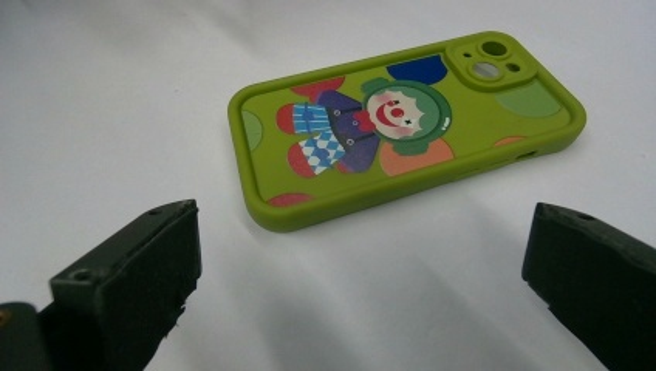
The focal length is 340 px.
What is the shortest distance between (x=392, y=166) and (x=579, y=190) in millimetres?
78

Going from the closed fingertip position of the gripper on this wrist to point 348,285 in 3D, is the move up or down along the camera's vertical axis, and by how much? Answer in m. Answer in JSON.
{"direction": "down", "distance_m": 0.028}

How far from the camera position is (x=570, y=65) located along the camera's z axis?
0.176 metres

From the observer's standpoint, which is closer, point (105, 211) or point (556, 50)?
point (105, 211)

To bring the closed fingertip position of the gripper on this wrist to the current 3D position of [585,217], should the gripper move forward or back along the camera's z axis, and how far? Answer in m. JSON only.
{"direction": "back", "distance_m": 0.033}

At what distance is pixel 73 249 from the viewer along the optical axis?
0.136m

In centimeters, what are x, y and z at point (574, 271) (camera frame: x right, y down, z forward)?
(5.5, 1.9, 7.5)

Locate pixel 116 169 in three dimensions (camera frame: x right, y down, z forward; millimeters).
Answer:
(-99, -8, 156)

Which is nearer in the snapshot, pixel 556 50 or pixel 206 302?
pixel 206 302

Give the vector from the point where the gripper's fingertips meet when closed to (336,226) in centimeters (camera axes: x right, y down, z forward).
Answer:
(-0.5, 0.8, 2.2)

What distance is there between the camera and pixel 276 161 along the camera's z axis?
5.46 inches

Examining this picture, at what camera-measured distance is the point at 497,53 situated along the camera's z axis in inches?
6.77

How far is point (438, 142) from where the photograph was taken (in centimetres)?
14.0

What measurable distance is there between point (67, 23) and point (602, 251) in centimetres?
30.4

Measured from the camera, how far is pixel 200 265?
0.090 metres

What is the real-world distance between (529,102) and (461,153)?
4.5 cm

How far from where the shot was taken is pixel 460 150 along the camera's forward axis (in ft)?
0.451

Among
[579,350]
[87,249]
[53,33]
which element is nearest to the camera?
[579,350]

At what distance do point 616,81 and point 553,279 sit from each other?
147 mm

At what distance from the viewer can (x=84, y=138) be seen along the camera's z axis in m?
0.168

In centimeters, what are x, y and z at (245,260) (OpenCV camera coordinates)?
(-3.1, 2.9, 12.9)

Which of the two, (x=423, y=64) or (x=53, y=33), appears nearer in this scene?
(x=423, y=64)

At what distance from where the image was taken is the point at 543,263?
0.083 meters

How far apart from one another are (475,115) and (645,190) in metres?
0.072

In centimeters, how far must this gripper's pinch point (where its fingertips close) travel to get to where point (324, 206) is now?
1.7

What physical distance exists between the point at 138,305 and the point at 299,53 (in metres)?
0.164

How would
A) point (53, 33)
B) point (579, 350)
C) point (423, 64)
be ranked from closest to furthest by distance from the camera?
point (579, 350) → point (423, 64) → point (53, 33)
